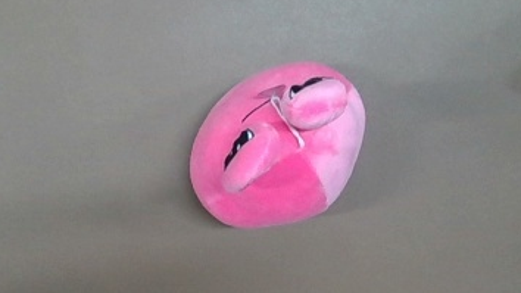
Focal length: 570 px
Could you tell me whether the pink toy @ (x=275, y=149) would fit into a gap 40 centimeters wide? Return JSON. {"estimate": true}
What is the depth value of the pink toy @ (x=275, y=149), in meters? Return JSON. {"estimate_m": 0.487}
